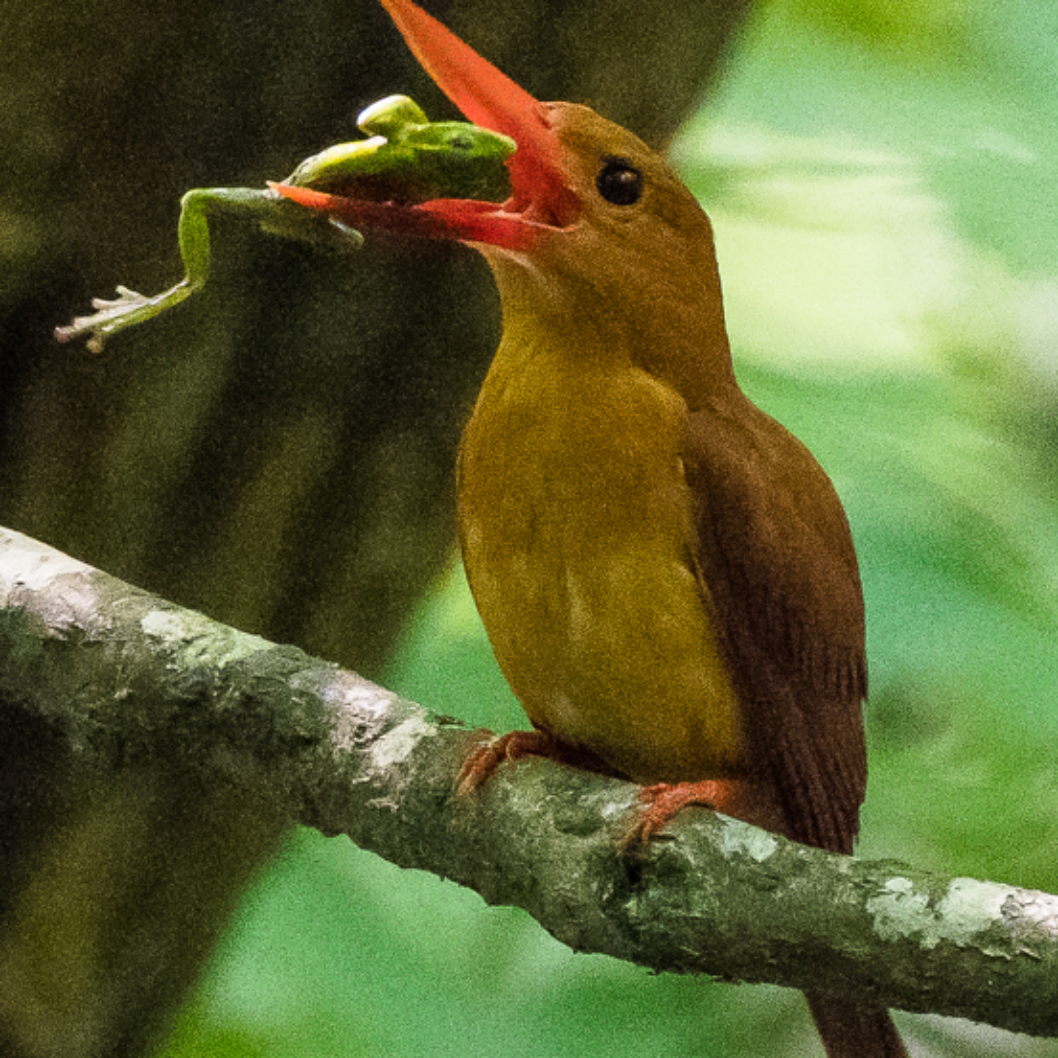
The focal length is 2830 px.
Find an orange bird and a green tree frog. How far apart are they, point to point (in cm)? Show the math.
Orange bird: pixel (644, 512), depth ~ 51.5 cm
Green tree frog: pixel (334, 169), depth ~ 52.5 cm
Gap in the image plane ~ 8.5 cm
Depth gap = 52.5 - 51.5 = 1.0 cm
Straight-line distance = sqrt(gap in the image plane**2 + depth gap**2) = sqrt(8.5**2 + 1.0**2) = 8.6 cm
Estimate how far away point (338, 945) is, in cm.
64.6
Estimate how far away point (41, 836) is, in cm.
62.7
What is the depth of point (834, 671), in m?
0.529
